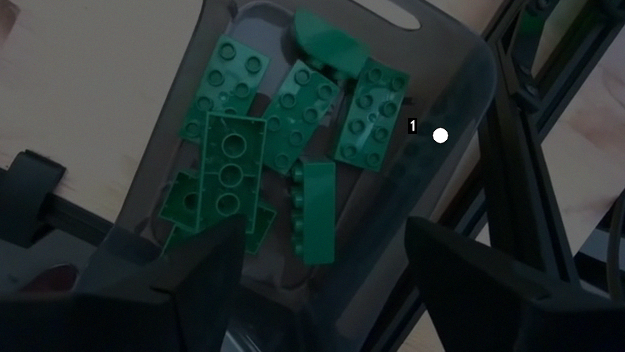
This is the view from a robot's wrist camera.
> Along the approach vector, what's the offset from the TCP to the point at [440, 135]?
Something like 0.109 meters.
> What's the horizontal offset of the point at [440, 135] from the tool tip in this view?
Should be 0.080 meters right.
